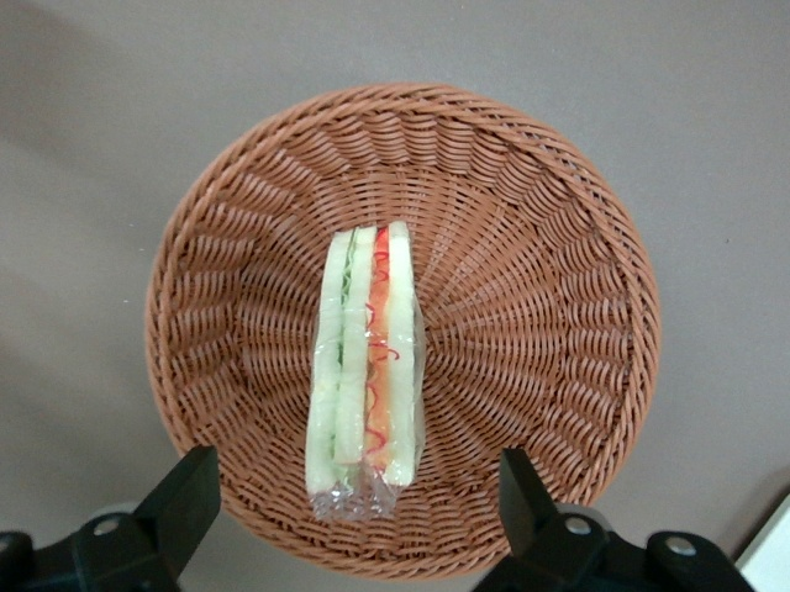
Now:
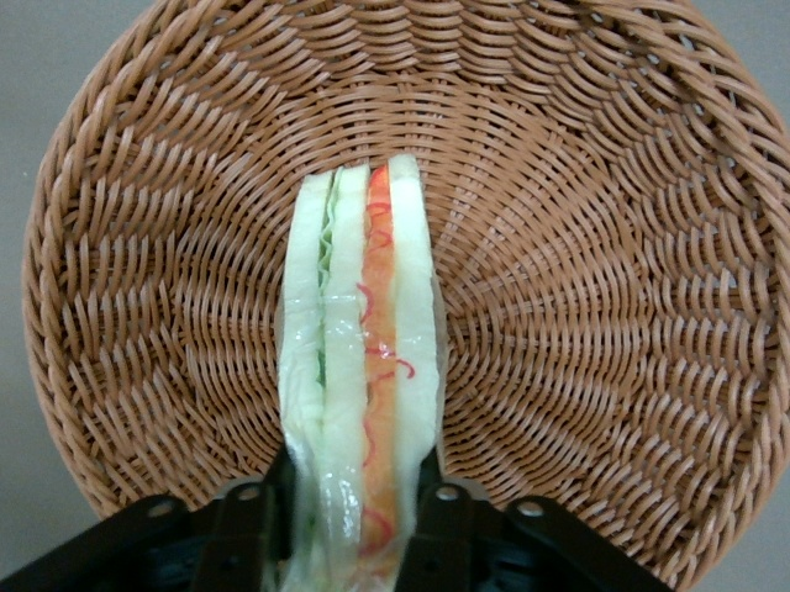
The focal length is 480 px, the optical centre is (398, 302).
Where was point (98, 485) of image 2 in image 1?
[188, 441]
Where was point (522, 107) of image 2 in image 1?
[478, 189]
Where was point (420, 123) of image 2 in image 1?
[410, 199]
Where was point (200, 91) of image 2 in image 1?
[268, 179]
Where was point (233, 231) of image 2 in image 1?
[281, 267]
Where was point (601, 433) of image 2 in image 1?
[535, 410]
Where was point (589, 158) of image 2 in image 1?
[522, 223]
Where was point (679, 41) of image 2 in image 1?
[567, 163]
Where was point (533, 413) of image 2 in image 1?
[488, 396]
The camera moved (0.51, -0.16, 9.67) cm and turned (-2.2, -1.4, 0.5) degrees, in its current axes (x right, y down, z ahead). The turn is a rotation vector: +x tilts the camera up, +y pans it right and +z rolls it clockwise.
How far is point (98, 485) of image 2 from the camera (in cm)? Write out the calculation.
Same point in image 1: (188, 441)
Lens distortion: small
Corrected for the turn = (188, 441) rotated by (2.2, 1.4, -0.5) degrees = (205, 422)
Disparity in x = 205 - 98 = 107 px
Pixels from centre = 205 - 398 = -193 px
Depth = (focal length * move right - pixels from centre * move ahead) / disparity = (480 * 0.51 - (-193) * 9.67) / 107 = (244.8 - (-1866.31)) / 107 = 2111.11 / 107 = 19.7 cm
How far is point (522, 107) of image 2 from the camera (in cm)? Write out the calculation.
Same point in image 1: (478, 189)
Lens distortion: small
Corrected for the turn = (478, 189) rotated by (2.2, 1.4, -0.5) degrees = (490, 168)
Disparity in y = 168 - 107 = 61 px
Pixels from centre = 168 - 302 = -134 px
Depth = (focal length * move down - pixels from centre * move ahead) / disparity = (480 * (-0.16) - (-134) * 9.67) / 61 = (-76.8 - (-1295.78)) / 61 = 1218.98 / 61 = 20.0 cm
